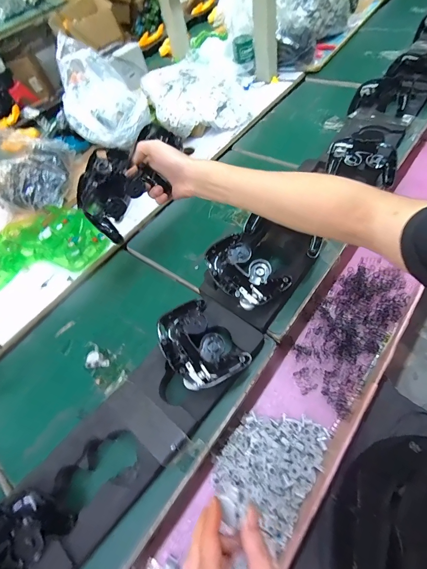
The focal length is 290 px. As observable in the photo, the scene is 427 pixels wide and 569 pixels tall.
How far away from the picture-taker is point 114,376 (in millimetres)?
491

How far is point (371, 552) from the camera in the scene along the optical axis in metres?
0.366

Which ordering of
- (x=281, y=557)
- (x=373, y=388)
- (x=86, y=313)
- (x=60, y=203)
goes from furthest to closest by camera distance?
(x=60, y=203)
(x=86, y=313)
(x=373, y=388)
(x=281, y=557)

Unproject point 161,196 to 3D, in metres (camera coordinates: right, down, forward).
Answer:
(-0.089, -0.148, 0.499)

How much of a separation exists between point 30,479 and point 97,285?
34.2 cm

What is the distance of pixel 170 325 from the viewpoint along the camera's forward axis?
1.565ft

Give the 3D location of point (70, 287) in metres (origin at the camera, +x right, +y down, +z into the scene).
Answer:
(-0.297, 0.006, 0.613)

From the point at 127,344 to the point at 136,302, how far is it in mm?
89

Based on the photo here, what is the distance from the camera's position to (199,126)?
2.726 feet

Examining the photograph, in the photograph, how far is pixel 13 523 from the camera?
36.0 cm

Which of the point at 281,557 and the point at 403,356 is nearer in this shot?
the point at 281,557

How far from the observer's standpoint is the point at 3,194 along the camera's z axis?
2.393 ft

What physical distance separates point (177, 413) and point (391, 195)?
1.300ft

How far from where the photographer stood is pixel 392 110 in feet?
2.380

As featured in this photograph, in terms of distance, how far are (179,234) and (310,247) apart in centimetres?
30.5

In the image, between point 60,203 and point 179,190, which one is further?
point 60,203

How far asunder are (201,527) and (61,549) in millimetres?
216

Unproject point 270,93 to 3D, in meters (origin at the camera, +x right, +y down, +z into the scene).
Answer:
(0.192, -0.638, 0.986)

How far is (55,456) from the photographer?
1.312 ft

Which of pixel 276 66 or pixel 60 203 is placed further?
pixel 276 66

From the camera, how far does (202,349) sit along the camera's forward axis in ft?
1.377

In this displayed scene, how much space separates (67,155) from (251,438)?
814mm

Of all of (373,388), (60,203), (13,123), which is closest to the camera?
(373,388)
